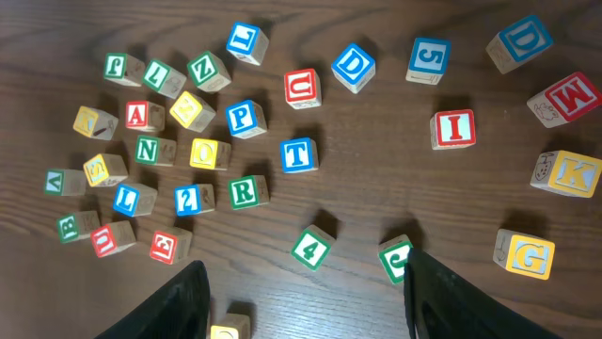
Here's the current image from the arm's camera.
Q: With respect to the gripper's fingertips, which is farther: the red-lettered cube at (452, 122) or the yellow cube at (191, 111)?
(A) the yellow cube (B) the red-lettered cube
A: (A)
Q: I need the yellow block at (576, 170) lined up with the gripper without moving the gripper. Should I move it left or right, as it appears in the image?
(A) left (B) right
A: (A)
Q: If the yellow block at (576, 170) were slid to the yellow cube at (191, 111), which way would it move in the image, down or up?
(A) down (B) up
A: (B)
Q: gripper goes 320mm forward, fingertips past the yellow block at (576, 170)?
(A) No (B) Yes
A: (B)
